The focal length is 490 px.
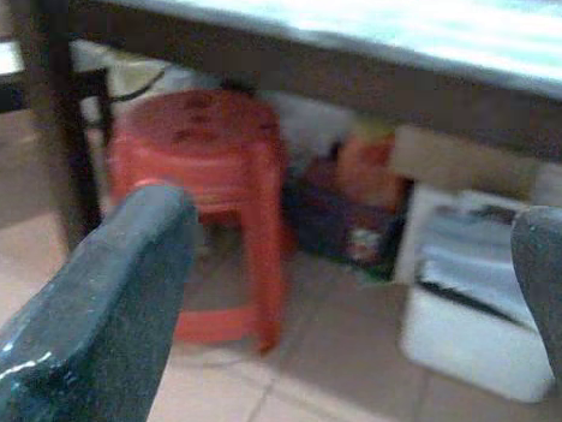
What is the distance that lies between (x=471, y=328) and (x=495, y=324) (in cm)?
4.8

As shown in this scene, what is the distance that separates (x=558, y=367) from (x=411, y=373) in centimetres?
99.0

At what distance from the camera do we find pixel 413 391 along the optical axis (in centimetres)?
96.7

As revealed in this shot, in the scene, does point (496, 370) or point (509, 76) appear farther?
point (496, 370)

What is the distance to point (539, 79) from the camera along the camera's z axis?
41.5 centimetres

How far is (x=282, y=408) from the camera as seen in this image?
0.935m

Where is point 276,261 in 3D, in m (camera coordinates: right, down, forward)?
(-0.006, 0.093, 0.925)

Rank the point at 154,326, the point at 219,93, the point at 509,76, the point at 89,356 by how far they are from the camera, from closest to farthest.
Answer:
the point at 89,356, the point at 154,326, the point at 509,76, the point at 219,93

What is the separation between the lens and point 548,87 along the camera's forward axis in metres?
0.416

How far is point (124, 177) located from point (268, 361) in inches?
18.21

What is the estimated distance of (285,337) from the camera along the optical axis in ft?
3.484

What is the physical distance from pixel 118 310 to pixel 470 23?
0.596 m

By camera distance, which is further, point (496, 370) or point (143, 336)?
point (496, 370)

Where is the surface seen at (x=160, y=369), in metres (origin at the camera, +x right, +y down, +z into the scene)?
(-0.021, 0.027, 0.089)

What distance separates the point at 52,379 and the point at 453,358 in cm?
101.6

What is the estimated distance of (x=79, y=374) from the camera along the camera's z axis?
0.061m

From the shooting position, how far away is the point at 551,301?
0.085 meters

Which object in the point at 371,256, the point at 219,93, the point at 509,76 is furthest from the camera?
the point at 371,256

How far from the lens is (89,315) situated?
0.210 feet

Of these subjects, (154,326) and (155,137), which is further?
(155,137)

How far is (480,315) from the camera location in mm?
867

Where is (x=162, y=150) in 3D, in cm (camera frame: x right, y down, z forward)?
(-19.2, -9.9, 81.6)
